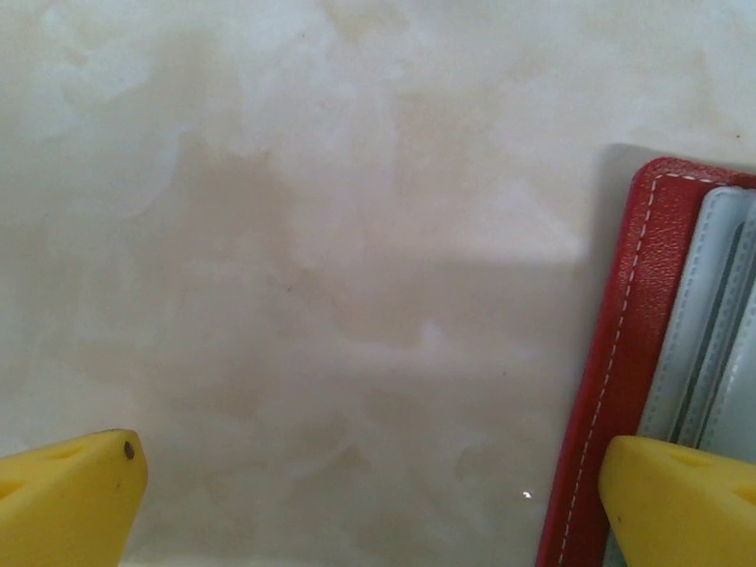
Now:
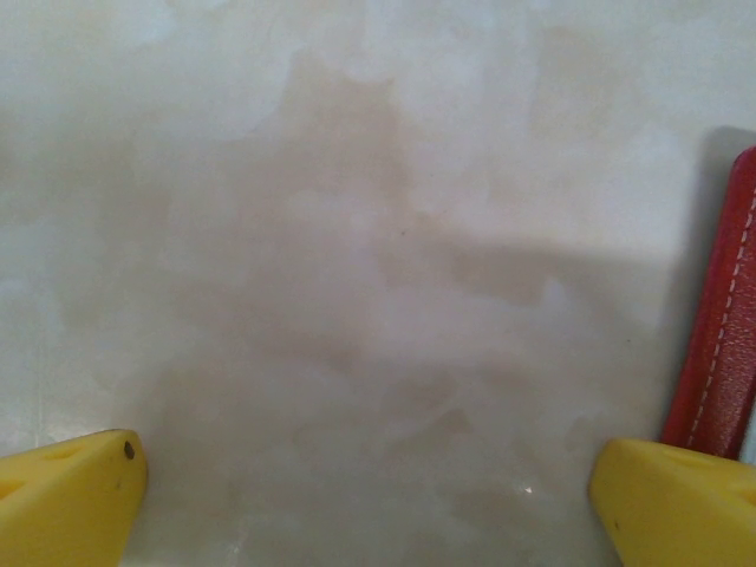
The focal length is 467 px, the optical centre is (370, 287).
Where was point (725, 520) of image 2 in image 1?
on the gripper
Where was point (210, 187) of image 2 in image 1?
[116, 260]
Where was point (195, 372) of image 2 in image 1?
[113, 429]
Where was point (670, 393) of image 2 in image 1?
[548, 419]
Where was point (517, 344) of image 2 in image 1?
[402, 383]
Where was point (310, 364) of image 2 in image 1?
[215, 414]
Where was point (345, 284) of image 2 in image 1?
[241, 339]
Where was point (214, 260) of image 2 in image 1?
[123, 325]
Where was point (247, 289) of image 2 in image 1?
[154, 350]
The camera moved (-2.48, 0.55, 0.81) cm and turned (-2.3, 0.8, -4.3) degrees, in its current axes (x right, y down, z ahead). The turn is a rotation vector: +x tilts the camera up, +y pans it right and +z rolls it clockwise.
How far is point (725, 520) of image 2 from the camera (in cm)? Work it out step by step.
In image 1: it moves with the camera, so can't triangulate
Depth ~ 6.2 cm
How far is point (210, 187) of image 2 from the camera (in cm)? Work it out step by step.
In image 1: (116, 260)
Lens distortion: small
Without the rotation = (116, 260) rotated by (2.3, -0.8, 4.3) degrees = (110, 221)
Parallax in x = 110 - 210 = -100 px
Pixels from centre = 110 - 370 = -260 px
Depth = (focal length * move right - pixels from centre * move ahead) / parallax = (467 * (-2.48) - (-260) * 0.81) / (-100) = (-1158.16 - (-210.6)) / (-100) = -947.56 / (-100) = 9.5 cm
